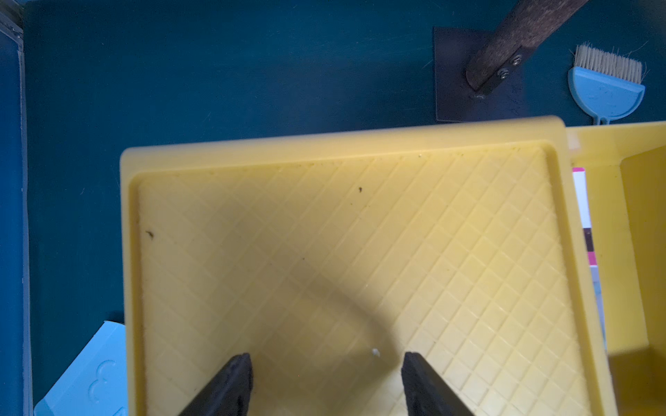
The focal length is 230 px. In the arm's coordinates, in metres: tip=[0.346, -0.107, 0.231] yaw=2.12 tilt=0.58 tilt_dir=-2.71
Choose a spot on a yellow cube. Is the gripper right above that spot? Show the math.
Yellow cube: at (342, 252)
Spot straight below the gripper: (328, 344)
Gap right in the image ≈ 0.007 m
Gap up in the image ≈ 0.036 m
Image right, in the arm's axes = (cos(yaw), sin(yaw)) = (cos(2.12), sin(2.12)) = (-0.522, 0.853)
Image up, in the arm's axes = (-sin(yaw), cos(yaw)) = (-0.853, -0.522)
Move = gap right × image right + gap up × image up = 0.007 × (-0.522, 0.853) + 0.036 × (-0.853, -0.522) = (-0.034, -0.013) m
New position = tip + move = (0.346, -0.107) + (-0.034, -0.013) = (0.312, -0.120) m
Distance to move = √((-0.034)² + (-0.013)²) = 0.036 m
Lined up (within 0.02 m)? 0.036 ≥ 0.02, so no
